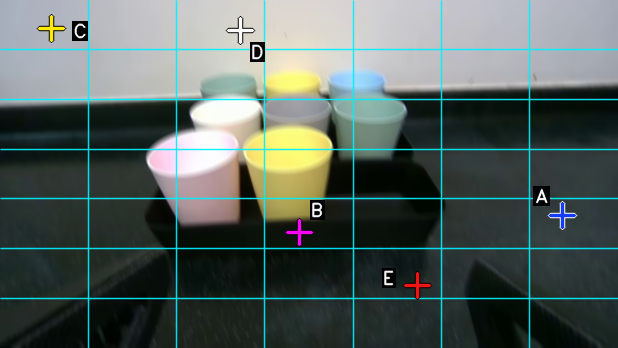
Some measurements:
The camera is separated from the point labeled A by 321 mm.
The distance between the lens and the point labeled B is 272 mm.
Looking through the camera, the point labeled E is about 258 mm away.
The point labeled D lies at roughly 461 mm from the camera.
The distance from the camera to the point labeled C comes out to 452 mm.
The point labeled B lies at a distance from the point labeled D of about 336 mm.
